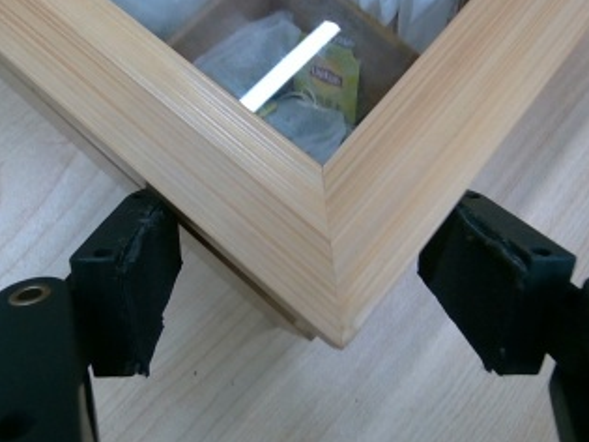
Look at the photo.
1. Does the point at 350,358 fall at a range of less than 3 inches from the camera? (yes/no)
No.
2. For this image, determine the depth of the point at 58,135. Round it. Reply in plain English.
It's 7 inches away.
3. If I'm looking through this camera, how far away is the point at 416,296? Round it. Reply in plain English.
Maybe 7 inches.
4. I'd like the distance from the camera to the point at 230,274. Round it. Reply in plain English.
Close to 7 inches.
